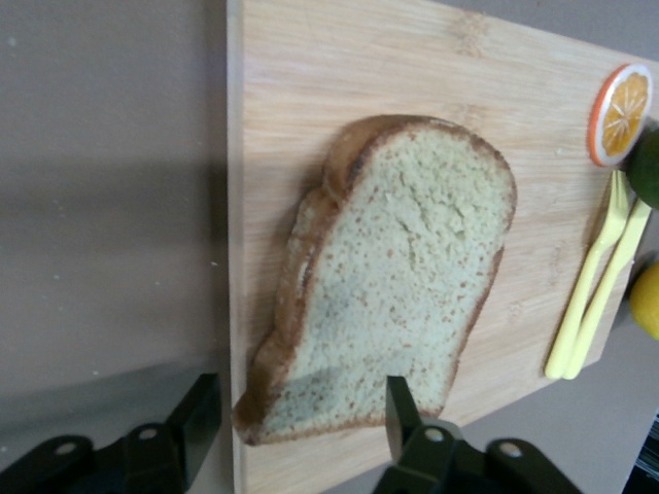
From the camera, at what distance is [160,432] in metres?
0.11

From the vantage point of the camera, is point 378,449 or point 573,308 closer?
point 378,449

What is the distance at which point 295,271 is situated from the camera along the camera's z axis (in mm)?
148

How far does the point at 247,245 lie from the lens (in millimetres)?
148

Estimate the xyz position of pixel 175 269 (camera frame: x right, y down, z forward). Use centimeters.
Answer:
(-5.9, 0.8, 14.9)

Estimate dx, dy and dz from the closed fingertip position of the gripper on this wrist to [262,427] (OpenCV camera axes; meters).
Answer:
(-0.016, 0.009, -0.011)

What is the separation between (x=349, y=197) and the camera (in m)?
0.14

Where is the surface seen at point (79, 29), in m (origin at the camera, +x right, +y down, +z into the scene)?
(-0.072, -0.063, 0.113)

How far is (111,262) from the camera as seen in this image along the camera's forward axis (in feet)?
0.45

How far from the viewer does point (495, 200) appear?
180mm

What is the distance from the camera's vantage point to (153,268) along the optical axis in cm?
14.5

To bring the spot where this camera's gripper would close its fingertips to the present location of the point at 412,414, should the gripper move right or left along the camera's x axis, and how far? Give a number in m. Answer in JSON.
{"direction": "right", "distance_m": 0.036}

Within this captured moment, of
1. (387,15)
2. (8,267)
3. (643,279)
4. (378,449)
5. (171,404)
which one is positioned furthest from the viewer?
(643,279)

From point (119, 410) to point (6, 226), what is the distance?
81 mm

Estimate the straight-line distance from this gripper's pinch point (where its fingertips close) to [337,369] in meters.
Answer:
0.02

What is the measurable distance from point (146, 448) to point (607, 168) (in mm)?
288

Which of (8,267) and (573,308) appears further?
(573,308)

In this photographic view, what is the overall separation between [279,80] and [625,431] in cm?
60.3

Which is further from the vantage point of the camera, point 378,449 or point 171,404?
point 378,449

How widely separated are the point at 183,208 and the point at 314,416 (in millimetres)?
100

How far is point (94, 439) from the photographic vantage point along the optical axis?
155 millimetres

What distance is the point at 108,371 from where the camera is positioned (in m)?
0.15

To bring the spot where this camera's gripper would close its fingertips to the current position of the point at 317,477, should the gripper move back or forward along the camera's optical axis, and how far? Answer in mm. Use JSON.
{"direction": "forward", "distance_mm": 46}

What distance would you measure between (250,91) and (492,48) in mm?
114

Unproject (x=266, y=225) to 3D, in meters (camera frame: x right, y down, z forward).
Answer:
(-0.025, -0.009, 0.149)

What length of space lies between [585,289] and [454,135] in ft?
0.64

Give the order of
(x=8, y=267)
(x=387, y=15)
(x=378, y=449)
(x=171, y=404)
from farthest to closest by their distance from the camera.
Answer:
1. (x=378, y=449)
2. (x=171, y=404)
3. (x=387, y=15)
4. (x=8, y=267)
